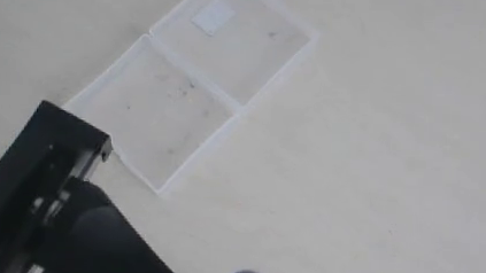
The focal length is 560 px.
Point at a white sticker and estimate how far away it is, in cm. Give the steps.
Pixel: (214, 16)
Edges: (201, 28), (225, 4)
Span in pixels = sqrt((225 - 201)^2 + (28 - 4)^2) = 34 px
Actual span: about 3.3 cm
Distance = focal length * actual span / span in pixels = 560 * 3.3 / 34 = 54.4 cm
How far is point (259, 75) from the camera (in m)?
0.495
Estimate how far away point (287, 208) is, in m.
0.453
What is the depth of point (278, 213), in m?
0.452
